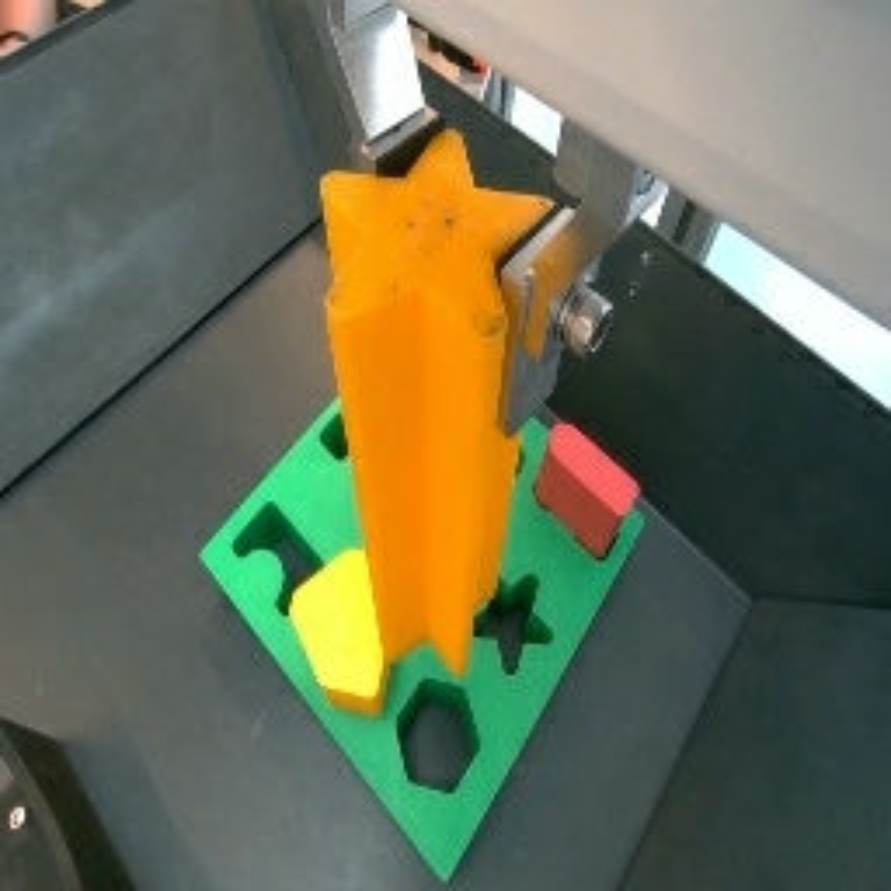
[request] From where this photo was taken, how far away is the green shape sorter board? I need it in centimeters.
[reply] 39.7 cm
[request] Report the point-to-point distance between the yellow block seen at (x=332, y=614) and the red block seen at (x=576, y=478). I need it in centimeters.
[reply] 16.8 cm
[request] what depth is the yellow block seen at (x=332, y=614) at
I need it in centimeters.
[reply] 31.6 cm
